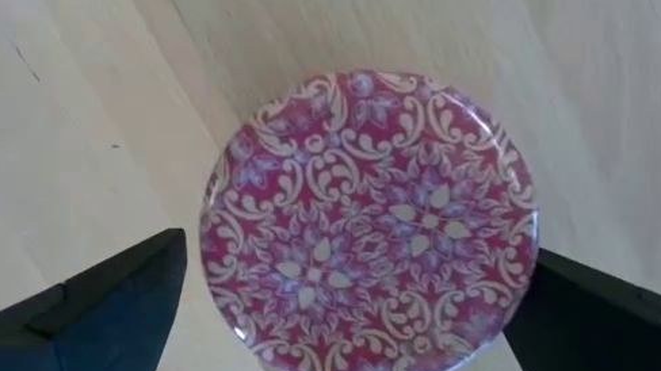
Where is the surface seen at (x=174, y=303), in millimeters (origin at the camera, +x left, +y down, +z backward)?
(36, 27, -98)

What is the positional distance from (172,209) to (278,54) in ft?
0.370

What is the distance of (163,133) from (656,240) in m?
0.309

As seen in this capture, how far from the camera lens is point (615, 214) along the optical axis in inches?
11.12

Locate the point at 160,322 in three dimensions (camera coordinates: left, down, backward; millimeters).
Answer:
(36, 29, -91)

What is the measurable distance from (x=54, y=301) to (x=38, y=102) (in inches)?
9.15

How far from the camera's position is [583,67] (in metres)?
0.262

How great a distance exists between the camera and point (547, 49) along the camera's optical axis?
0.259 meters

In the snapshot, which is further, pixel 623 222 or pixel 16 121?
pixel 623 222

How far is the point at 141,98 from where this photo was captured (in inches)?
9.79

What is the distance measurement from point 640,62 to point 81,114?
12.89 inches

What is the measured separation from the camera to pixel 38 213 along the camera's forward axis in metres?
0.258

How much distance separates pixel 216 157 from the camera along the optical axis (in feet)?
0.848

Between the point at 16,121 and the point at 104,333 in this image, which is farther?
the point at 16,121

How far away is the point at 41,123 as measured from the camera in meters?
0.248

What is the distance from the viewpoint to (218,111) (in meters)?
0.253
